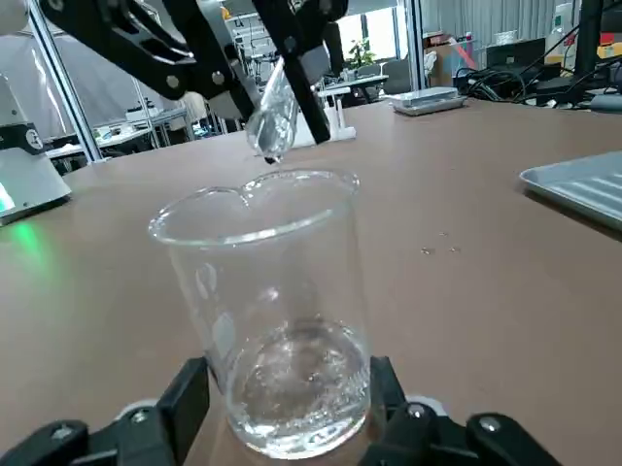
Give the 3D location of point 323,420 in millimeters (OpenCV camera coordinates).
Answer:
(4, 74, 149)

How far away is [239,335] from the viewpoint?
5.38 inches

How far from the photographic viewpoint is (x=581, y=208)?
0.284 m

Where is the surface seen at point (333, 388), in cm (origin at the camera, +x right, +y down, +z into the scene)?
(0.8, 6.1, 14.8)

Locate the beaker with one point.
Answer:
(268, 311)

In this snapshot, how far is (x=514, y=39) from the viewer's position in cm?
113.9

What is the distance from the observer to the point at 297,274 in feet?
0.441

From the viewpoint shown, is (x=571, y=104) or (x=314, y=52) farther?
(x=571, y=104)

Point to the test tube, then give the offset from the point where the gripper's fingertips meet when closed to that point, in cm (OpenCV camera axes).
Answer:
(272, 122), offset (-1.7, -12.7, 8.6)

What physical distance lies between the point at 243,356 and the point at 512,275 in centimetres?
17.8

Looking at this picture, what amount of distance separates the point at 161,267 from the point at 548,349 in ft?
0.999

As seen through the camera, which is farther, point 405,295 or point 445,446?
point 405,295

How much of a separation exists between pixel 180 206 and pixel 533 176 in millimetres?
335

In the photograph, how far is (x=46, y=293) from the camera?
34.1cm

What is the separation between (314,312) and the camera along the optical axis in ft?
0.466

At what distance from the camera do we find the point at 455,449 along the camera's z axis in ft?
0.312

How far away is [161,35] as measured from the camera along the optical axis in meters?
0.213

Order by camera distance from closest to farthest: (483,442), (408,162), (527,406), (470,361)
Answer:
(483,442)
(527,406)
(470,361)
(408,162)

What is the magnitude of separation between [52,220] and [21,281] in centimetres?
26.5
